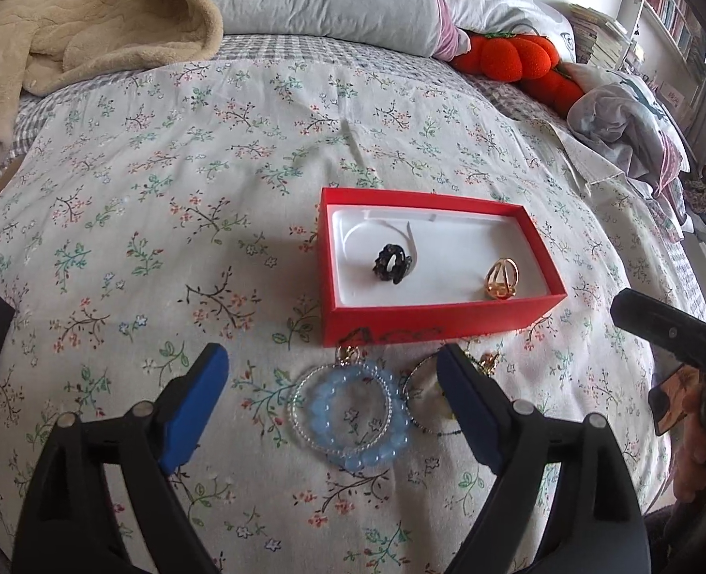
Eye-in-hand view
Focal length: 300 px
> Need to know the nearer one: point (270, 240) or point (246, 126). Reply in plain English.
point (270, 240)
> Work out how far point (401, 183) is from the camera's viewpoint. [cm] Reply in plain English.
28.8 cm or so.
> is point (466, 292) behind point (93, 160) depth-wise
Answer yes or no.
No
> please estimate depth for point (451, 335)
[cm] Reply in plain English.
Estimated at 20.7 cm.
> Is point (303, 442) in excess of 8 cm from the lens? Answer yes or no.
Yes
